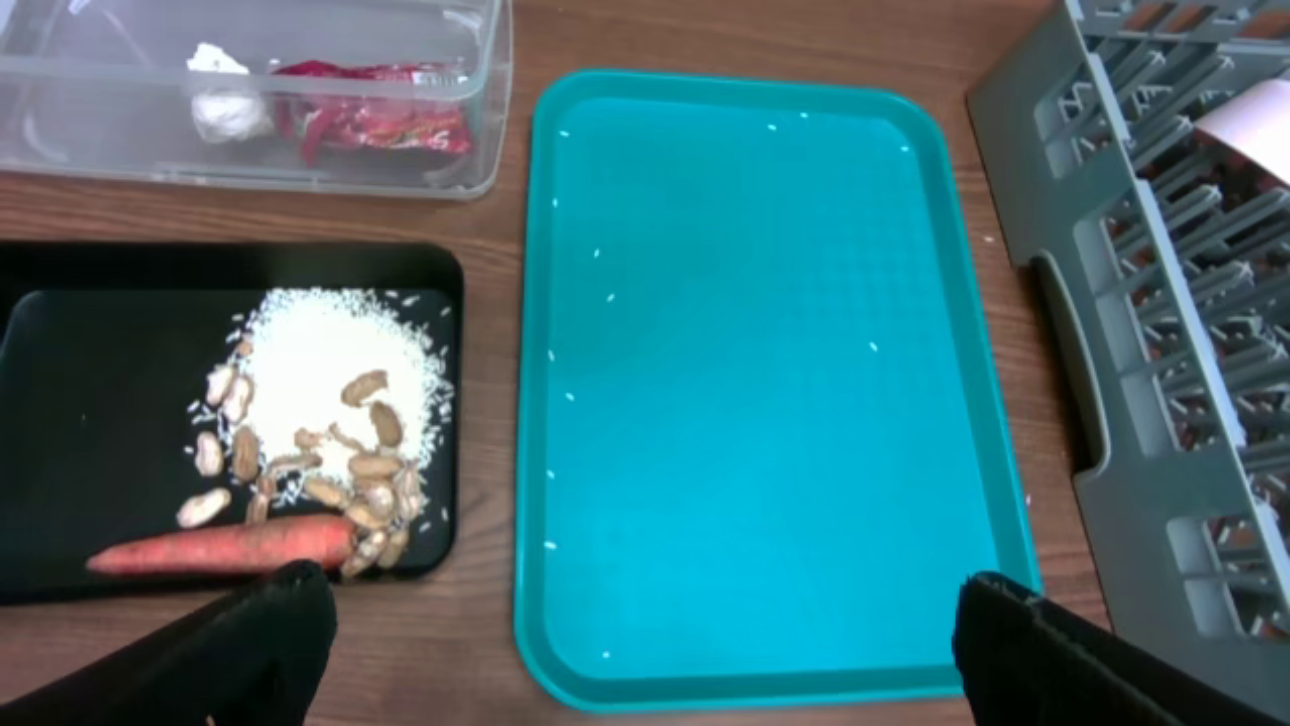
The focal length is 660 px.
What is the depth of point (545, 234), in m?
0.424
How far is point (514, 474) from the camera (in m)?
0.376
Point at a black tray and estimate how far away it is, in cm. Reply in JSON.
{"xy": [113, 345], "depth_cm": 36.8}
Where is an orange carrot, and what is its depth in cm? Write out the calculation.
Pixel: (238, 547)
Edges: (91, 558), (352, 539)
Apparent size = sqrt((352 - 91)**2 + (558 - 539)**2) = 262 px
True size ~ 12.8 cm
Distance from the camera = focal length * true size / apparent size = 660 * 12.8 / 262 = 32.2 cm
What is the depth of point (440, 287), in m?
0.402
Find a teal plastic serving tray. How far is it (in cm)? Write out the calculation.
Pixel: (768, 482)
Edges: (521, 392), (998, 392)
Apparent size = 998 - 521 = 477 px
True size ~ 30.2 cm
Distance from the camera = focal length * true size / apparent size = 660 * 30.2 / 477 = 41.8 cm
